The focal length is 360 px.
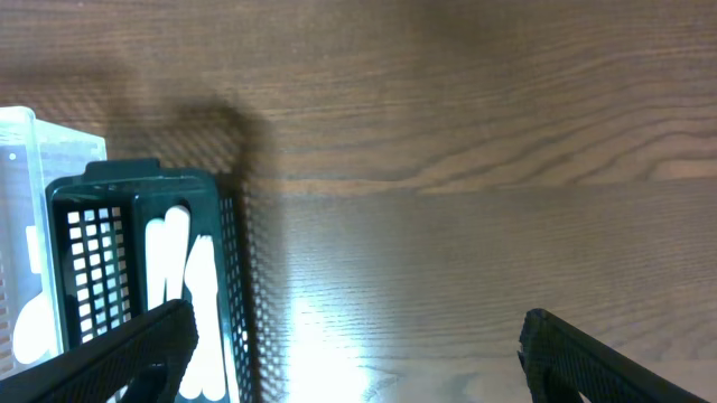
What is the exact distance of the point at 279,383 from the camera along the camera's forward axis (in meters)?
0.36

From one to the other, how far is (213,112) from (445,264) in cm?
26.7

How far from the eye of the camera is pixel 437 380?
35.9 centimetres

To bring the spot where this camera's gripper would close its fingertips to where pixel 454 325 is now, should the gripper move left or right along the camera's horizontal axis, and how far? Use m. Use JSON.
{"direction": "right", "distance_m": 0.097}

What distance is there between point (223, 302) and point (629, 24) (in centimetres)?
43.6

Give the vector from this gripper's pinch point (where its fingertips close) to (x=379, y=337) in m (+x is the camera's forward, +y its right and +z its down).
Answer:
(0.262, 0.024, 0.101)

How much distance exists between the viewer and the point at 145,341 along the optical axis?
0.08 metres

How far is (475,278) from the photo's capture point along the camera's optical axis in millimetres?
353

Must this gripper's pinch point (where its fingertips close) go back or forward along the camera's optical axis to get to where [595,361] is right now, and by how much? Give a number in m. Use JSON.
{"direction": "back", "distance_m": 0.027}

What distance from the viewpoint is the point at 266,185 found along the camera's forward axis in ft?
1.15

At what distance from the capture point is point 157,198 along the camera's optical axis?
1.126 feet

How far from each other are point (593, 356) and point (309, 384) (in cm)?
34.2

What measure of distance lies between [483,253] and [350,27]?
25.1cm

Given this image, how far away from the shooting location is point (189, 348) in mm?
96

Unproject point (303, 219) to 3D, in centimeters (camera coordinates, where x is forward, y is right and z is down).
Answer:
(35.1, -5.0, 1.9)

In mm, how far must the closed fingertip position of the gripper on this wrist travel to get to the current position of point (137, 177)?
232

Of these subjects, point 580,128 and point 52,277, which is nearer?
point 52,277

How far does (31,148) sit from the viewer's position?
26.0 cm

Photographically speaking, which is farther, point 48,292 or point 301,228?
point 301,228

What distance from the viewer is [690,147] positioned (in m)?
0.34

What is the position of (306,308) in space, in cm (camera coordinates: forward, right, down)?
(35.6, -4.8, 10.6)

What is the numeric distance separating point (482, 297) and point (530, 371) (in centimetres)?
28.0

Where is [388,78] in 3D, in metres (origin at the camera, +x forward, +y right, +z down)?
(0.344, 0.031, -0.114)

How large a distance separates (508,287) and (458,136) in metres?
0.15
